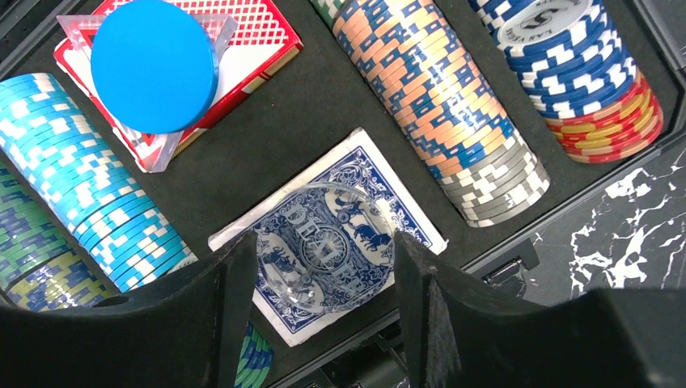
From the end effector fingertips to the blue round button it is 10 cm.
